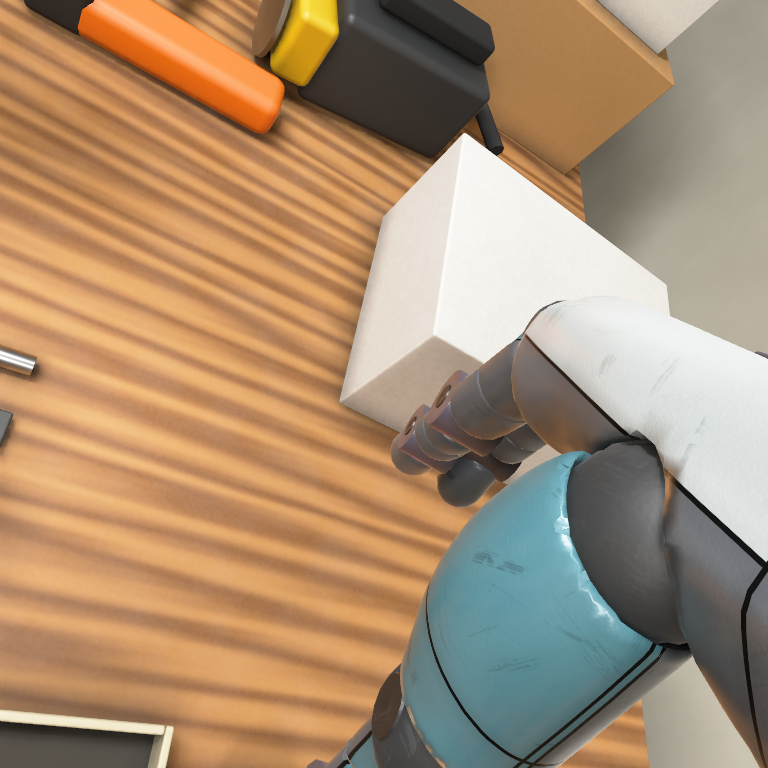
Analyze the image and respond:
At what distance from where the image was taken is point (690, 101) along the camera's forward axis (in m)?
1.42

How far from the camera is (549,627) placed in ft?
0.30

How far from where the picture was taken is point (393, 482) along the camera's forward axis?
0.65 meters

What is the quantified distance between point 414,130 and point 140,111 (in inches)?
14.02

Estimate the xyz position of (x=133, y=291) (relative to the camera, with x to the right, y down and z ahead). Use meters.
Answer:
(-0.223, -0.083, 0.569)

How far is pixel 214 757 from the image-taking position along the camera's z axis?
461mm

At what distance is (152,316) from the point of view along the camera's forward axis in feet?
1.87

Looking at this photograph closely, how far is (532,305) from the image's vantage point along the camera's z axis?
62.8cm

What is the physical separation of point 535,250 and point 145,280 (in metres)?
0.39

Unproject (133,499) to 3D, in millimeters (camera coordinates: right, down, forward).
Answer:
(-196, 90, 499)

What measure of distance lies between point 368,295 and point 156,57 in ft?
1.06

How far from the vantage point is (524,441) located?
0.23 meters

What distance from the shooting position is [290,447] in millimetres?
597

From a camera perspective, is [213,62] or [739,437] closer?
[739,437]

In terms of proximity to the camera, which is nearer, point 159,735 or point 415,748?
point 415,748

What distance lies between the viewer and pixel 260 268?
0.66 metres

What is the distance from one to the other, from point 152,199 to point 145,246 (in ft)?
0.19

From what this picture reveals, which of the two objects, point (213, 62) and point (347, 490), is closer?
point (347, 490)

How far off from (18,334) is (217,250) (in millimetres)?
207

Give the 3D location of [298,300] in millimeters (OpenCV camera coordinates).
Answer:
(-90, -88, 672)

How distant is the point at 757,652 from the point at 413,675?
0.06 metres

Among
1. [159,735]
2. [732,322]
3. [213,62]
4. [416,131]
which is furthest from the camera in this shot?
[732,322]

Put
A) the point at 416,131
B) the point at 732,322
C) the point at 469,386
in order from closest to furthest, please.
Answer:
the point at 469,386
the point at 416,131
the point at 732,322
